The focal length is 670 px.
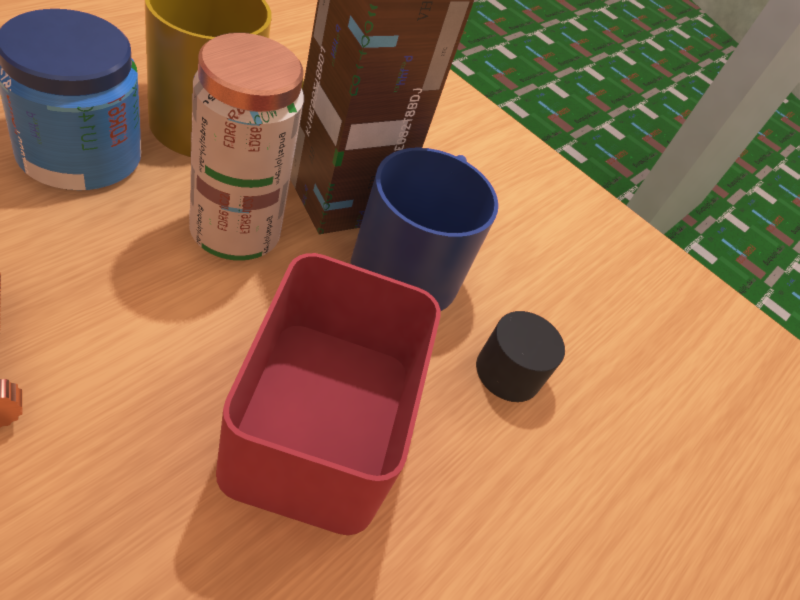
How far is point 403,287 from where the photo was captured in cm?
41.8

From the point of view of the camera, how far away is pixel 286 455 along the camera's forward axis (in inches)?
13.04

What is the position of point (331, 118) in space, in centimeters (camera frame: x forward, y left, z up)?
(46.6, 4.7, 12.5)

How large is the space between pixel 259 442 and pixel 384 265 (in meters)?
0.18

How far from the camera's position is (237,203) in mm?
443

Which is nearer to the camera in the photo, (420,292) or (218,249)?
(420,292)

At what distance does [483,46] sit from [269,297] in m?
1.90

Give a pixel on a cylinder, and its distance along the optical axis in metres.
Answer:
[520,356], 0.451 metres

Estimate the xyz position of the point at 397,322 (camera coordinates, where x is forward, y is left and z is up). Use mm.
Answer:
(444, 2, -15)

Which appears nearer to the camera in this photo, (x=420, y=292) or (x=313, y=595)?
(x=313, y=595)

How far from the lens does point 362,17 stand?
1.313ft

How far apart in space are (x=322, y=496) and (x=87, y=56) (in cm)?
32.1

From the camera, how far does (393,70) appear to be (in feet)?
1.42

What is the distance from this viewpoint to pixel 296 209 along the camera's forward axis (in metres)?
0.54

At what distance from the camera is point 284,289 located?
400 mm

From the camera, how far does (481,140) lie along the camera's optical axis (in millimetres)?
667

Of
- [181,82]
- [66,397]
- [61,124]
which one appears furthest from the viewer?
[181,82]

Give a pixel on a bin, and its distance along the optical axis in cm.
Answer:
(328, 395), 43.9 cm

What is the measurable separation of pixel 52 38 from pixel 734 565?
22.24 inches
